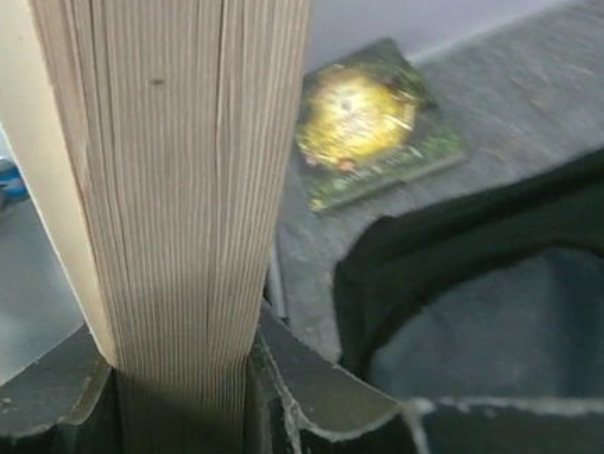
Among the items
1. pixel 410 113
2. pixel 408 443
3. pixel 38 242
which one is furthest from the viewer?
pixel 38 242

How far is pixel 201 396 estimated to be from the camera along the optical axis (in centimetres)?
9.7

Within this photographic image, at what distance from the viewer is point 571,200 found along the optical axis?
44.6 centimetres

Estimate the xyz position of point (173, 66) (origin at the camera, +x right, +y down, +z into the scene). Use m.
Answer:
(-0.014, -0.018, 0.066)

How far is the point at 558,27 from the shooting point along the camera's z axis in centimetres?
66.6

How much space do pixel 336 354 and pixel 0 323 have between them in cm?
41.0

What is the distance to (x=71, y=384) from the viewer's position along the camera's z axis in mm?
79

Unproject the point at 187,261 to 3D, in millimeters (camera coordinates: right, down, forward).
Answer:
(-16, 5, 81)

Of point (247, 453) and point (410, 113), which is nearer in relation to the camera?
point (247, 453)

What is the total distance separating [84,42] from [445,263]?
0.412m

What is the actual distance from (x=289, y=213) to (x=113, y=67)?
0.563 meters

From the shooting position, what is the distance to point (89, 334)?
0.099 meters

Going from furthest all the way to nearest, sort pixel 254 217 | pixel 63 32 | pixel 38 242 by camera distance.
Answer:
1. pixel 38 242
2. pixel 254 217
3. pixel 63 32

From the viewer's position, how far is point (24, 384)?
7.8 cm

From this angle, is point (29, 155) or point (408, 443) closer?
point (408, 443)

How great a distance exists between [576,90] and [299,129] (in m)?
0.267

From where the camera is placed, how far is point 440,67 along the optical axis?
27.05 inches

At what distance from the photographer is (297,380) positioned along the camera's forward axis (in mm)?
86

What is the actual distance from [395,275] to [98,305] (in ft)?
1.289

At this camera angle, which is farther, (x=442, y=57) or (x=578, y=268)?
(x=442, y=57)

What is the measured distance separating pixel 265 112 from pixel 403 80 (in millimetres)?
628

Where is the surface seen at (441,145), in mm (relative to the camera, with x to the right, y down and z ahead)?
(131, -78, 616)

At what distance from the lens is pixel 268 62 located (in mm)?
72
